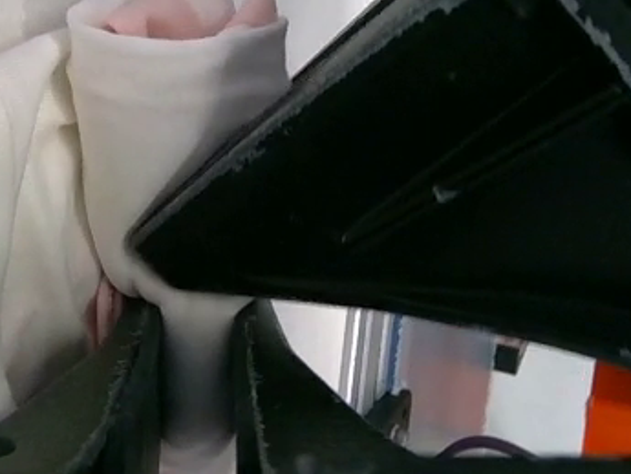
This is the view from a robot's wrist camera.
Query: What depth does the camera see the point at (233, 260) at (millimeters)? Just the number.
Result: 114
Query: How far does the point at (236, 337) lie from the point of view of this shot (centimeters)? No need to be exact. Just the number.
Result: 12
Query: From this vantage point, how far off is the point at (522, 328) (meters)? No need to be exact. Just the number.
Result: 0.11
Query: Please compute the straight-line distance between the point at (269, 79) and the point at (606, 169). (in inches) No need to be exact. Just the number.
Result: 2
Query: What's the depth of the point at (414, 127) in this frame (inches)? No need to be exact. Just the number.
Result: 4
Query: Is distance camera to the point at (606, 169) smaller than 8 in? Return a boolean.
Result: True
